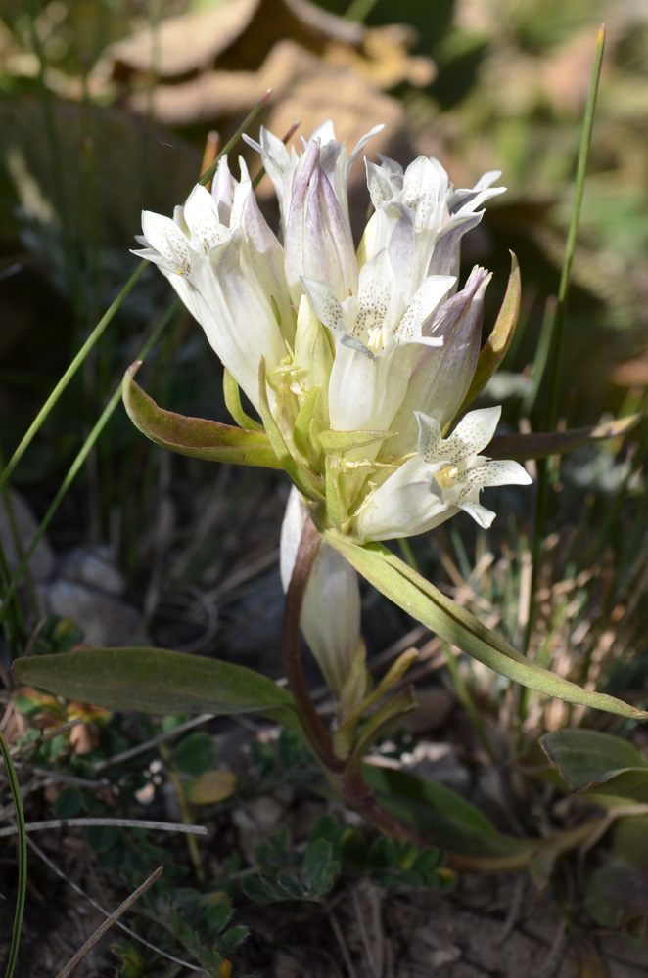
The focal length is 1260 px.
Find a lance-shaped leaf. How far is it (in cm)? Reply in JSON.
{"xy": [159, 683], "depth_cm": 28.3}
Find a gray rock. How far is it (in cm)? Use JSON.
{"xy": [92, 612], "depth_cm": 38.9}
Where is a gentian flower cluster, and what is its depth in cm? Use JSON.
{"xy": [347, 352], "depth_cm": 25.6}
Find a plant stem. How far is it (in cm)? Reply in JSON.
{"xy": [294, 650], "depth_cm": 28.5}
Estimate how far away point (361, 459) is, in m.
0.270
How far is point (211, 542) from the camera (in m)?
0.442
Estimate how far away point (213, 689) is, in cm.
28.8
